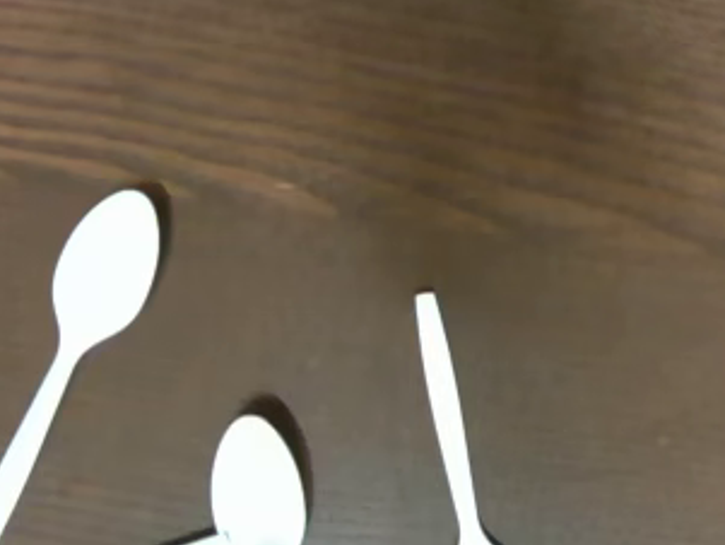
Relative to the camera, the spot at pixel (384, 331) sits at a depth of 33.2 centimeters.
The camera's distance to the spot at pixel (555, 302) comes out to 32.9 centimeters.
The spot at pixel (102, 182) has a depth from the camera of 35.2 centimeters.
